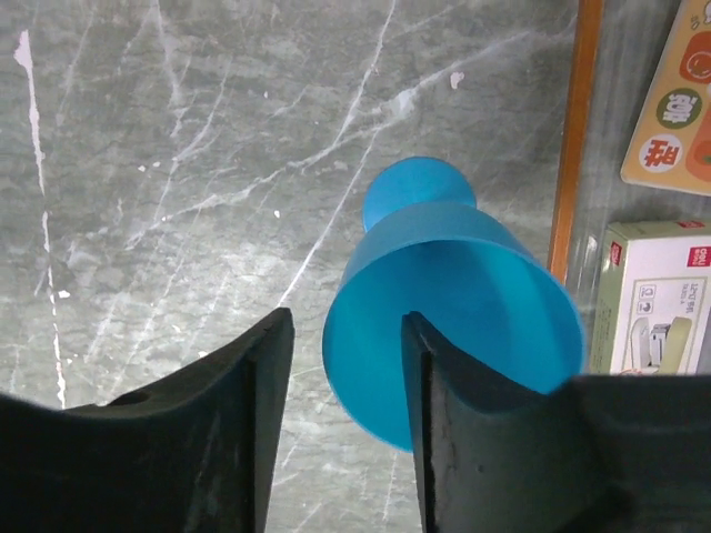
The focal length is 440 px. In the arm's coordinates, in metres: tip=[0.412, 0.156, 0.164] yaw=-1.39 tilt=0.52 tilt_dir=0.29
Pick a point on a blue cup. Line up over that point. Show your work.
Blue cup: pixel (433, 255)
Going straight down, the gripper lands at: (358, 290)
Gap right in the picture: about 0.036 m
Gap up in the picture: about -0.011 m, after correcting for the viewing angle (in raw pixels, the point is above the landing spot)
Picture right, in the arm's axes = (cos(yaw), sin(yaw)) = (cos(-1.39), sin(-1.39)) = (0.180, -0.984)
Picture up, in the arm's axes = (-sin(yaw), cos(yaw)) = (0.984, 0.180)
Move = gap right * picture right + gap up * picture up = 0.036 * (0.180, -0.984) + (-0.011) * (0.984, 0.180) = (-0.004, -0.037) m
New position = tip + move = (0.412, 0.156) + (-0.004, -0.037) = (0.408, 0.119) m
Length of the move = sqrt((-0.004)^2 + (-0.037)^2) = 0.037 m
Lined up already (within 0.02 m)? 0.037 >= 0.02, so no
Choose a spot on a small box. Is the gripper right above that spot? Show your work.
Small box: pixel (652, 327)
Going straight down, the gripper lands at: (358, 290)
Gap right in the picture: about 0.177 m
Gap up in the picture: about -0.062 m
Picture right, in the arm's axes = (cos(yaw), sin(yaw)) = (cos(-1.39), sin(-1.39)) = (0.180, -0.984)
Picture up, in the arm's axes = (-sin(yaw), cos(yaw)) = (0.984, 0.180)
Move = gap right * picture right + gap up * picture up = 0.177 * (0.180, -0.984) + (-0.062) * (0.984, 0.180) = (-0.029, -0.185) m
New position = tip + move = (0.412, 0.156) + (-0.029, -0.185) = (0.383, -0.029) m
Length of the move = sqrt((-0.029)^2 + (-0.185)^2) = 0.187 m
Lined up (within 0.02 m)? 0.187 >= 0.02, so no
